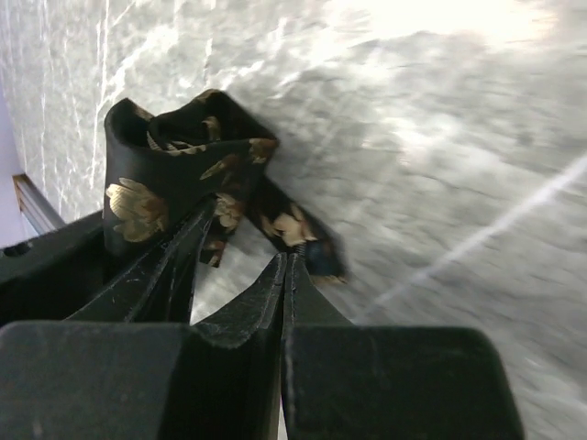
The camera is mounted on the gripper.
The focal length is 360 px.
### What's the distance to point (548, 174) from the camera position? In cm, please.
11.5 cm

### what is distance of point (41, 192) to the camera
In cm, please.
56.4 cm

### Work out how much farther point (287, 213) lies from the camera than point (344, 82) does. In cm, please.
3.9 cm

